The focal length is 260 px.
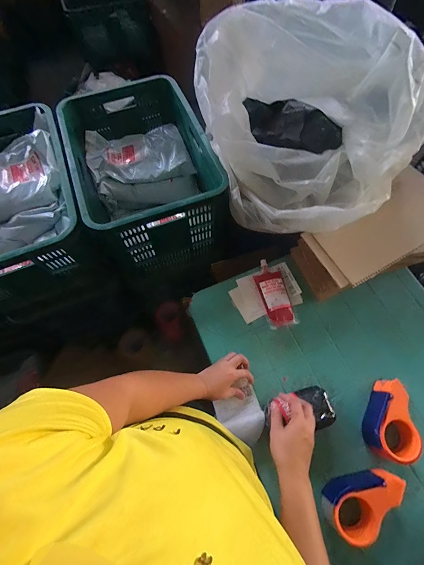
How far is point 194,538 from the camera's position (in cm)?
18.9

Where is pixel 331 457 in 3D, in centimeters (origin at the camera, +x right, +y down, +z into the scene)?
(26.7, 38.9, 58.2)

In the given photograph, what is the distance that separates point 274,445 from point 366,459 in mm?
282

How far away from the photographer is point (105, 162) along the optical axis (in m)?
0.84

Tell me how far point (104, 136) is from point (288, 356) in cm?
92.1

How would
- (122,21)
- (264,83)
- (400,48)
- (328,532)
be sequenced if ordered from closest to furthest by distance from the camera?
(400,48) < (328,532) < (264,83) < (122,21)

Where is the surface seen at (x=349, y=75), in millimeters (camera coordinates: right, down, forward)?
(309, -466, 588)

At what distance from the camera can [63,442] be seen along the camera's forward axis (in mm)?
189

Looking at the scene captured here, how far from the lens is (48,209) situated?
2.461ft

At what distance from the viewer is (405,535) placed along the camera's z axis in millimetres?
521

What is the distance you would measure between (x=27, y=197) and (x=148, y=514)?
0.85 m

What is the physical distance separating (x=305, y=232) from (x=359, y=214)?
116 mm

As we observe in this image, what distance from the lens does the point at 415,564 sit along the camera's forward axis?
506 mm

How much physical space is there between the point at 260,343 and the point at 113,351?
2.828 ft

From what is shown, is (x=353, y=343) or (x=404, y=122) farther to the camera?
(x=353, y=343)

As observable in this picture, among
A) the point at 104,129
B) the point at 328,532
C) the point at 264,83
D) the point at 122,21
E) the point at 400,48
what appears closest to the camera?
the point at 400,48

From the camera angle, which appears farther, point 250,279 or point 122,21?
point 122,21

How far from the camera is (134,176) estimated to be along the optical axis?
0.86m

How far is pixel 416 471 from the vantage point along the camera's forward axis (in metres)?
0.57

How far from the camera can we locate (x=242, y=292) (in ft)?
2.34

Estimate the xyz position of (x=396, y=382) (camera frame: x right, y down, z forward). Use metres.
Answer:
(0.410, 0.222, 0.580)

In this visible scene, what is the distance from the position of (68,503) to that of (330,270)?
583 mm
